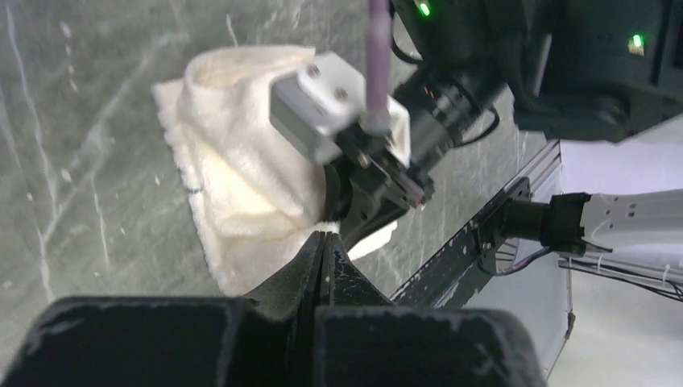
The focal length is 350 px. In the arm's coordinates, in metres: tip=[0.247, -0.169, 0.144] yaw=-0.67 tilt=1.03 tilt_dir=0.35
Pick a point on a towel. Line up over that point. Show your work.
Towel: pixel (254, 185)
Going straight down, the gripper lands at: (211, 209)
Error right in the picture ≈ 0.028 m
Error up in the picture ≈ 0.018 m
Picture right, in the arm's axes = (cos(yaw), sin(yaw)) = (cos(-0.67), sin(-0.67)) = (0.784, -0.621)
Picture up, in the arm's axes = (-sin(yaw), cos(yaw)) = (0.621, 0.784)
Move = error right × picture right + error up × picture up = 0.028 × (0.784, -0.621) + 0.018 × (0.621, 0.784) = (0.033, -0.003) m
Target = tip + move = (0.247, -0.169) + (0.033, -0.003) = (0.280, -0.172) m
Distance to move = √(0.033² + (-0.003)²) = 0.033 m
Already lined up (within 0.02 m)? 0.033 ≥ 0.02, so no
